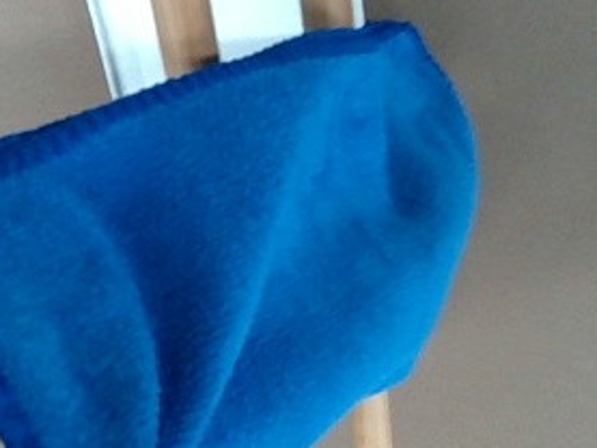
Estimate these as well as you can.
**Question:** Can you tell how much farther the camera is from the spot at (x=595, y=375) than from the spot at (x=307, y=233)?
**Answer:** 26.3 centimetres

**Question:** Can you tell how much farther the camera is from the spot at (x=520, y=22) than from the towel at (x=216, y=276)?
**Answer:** 21.1 centimetres

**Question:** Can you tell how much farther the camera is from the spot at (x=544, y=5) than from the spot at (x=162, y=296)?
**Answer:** 22.0 centimetres

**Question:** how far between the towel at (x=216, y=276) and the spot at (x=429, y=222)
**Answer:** 10.8 centimetres

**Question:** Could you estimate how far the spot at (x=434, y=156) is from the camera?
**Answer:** 26.5 centimetres

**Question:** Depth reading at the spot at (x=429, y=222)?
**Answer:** 24.8 centimetres

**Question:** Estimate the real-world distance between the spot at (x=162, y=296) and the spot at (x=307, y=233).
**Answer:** 6.1 centimetres

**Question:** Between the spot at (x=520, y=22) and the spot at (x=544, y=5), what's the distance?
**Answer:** 1.1 centimetres

